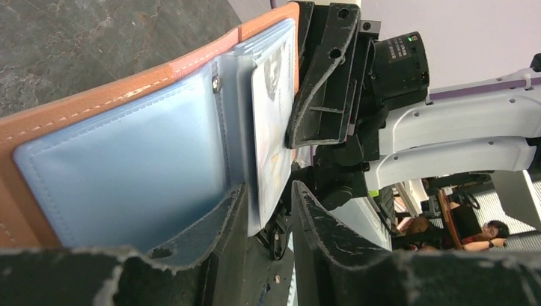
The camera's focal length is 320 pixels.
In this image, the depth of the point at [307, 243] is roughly eight centimetres.
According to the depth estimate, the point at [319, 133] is twenty-four centimetres from the camera.
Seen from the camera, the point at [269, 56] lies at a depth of fourteen centimetres.
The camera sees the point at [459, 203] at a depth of three hundred thirty-eight centimetres.
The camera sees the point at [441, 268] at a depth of three centimetres.
